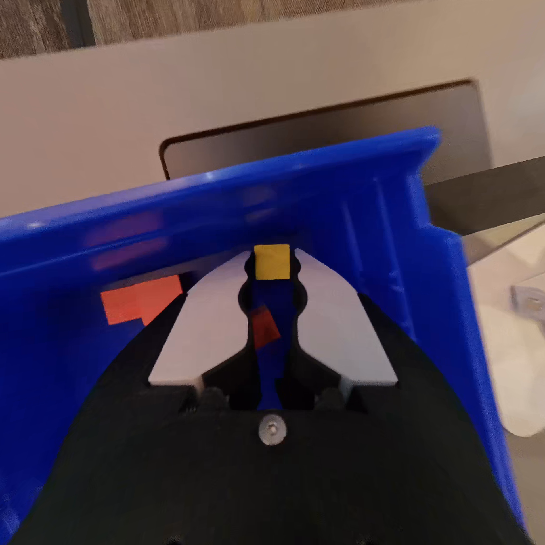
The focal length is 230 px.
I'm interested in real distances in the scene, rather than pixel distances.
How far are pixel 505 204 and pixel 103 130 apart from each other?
0.314m

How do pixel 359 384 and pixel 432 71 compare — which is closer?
pixel 359 384

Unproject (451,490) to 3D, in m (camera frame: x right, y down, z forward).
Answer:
(0.032, 0.039, 0.041)

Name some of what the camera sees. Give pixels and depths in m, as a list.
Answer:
- yellow cube (272, 262): 0.130 m
- blue box (368, 212): 0.105 m
- darker red cube (264, 327): 0.155 m

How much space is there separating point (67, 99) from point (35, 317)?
0.138 meters

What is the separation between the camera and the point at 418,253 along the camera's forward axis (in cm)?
8.6

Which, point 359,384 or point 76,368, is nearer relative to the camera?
point 359,384

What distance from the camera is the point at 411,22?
0.572 feet

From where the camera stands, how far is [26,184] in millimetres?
144

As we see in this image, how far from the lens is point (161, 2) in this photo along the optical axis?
2.606 feet

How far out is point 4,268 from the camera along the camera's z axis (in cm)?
7.9

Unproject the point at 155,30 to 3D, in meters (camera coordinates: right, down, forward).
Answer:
(-0.406, -0.843, 0.797)

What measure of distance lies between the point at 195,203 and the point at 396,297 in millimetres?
92

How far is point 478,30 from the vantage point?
182 mm

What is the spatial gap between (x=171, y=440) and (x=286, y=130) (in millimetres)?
184

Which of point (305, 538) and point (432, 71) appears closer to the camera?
point (305, 538)

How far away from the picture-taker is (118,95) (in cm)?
14.9

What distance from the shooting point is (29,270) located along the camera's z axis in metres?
0.087
